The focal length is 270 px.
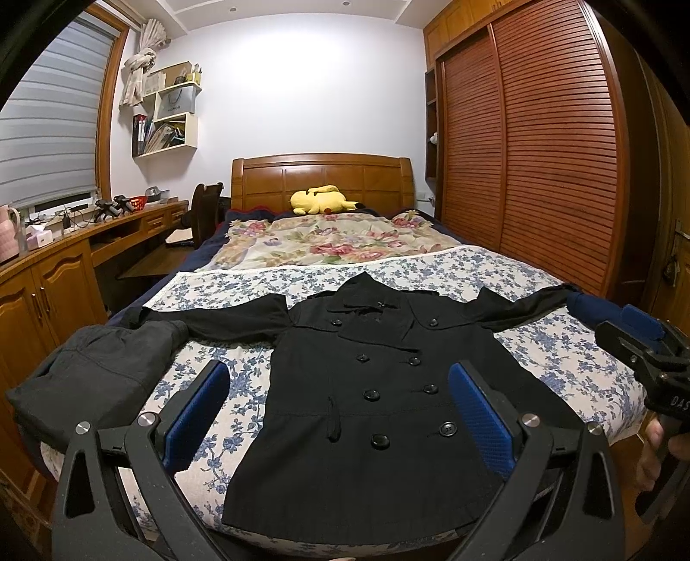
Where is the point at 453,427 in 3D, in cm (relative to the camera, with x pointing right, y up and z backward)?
(14.4, -17.0, -27.7)

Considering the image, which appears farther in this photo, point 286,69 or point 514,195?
point 286,69

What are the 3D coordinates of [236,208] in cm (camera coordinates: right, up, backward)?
(-67.1, 54.2, -161.4)

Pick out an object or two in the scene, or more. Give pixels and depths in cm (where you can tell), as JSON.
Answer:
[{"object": "yellow plush toy", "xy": [321, 199], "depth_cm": 169.0}, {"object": "folded grey garment", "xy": [95, 379]}, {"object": "black double-breasted coat", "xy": [379, 410], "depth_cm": 32.8}, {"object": "blue-flowered sheet", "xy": [539, 358], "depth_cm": 41.0}]

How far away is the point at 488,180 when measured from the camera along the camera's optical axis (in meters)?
1.123

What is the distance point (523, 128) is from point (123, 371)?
4.880ft

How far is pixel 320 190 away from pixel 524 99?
1.383 m

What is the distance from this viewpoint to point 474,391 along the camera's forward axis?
0.087 meters

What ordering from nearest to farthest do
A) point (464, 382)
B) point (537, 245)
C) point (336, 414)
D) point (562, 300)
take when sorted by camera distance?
1. point (464, 382)
2. point (336, 414)
3. point (562, 300)
4. point (537, 245)

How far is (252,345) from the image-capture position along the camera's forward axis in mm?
481

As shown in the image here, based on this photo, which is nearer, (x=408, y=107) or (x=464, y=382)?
(x=464, y=382)

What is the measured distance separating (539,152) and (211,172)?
2.058 meters

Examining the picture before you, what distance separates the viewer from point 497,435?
6.6 centimetres

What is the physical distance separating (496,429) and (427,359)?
1.295 ft

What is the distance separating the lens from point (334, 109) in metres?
1.673

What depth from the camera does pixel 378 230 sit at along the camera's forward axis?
148.5 centimetres

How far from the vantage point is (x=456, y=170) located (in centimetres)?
141.5

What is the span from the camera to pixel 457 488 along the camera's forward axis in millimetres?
197
